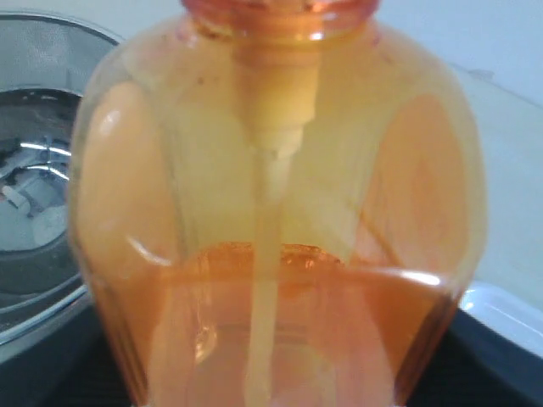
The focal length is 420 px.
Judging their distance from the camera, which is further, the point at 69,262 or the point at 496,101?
the point at 496,101

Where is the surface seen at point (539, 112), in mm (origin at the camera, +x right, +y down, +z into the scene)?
(257, -72, 404)

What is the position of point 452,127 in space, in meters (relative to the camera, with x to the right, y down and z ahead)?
(0.167, -0.055, 0.387)

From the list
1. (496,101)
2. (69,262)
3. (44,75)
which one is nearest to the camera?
(69,262)

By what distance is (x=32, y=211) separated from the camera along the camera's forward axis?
0.256m

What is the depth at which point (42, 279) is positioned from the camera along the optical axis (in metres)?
0.236

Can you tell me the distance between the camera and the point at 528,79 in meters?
0.395

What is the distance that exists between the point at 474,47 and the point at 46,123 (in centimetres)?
37.5

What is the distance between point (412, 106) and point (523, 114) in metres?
0.111

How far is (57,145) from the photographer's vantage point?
0.878 feet

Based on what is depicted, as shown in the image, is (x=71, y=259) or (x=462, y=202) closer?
(x=71, y=259)

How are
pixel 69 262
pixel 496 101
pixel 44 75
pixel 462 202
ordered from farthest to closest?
pixel 496 101
pixel 462 202
pixel 44 75
pixel 69 262

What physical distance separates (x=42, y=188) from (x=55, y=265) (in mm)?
53

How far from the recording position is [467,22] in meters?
0.390

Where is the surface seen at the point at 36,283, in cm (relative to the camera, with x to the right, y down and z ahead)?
(-13.0, 5.3, 23.4)

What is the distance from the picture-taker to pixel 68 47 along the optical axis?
29.8 cm

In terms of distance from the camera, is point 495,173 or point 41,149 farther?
point 495,173

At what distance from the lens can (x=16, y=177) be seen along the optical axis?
26.1 cm

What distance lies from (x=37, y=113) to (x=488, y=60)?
0.388 metres

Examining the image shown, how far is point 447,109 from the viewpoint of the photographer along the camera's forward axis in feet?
1.301

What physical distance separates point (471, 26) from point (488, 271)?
22.9cm

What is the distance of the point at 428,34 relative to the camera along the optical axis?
42.0 cm

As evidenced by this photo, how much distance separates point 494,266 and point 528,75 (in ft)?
0.652
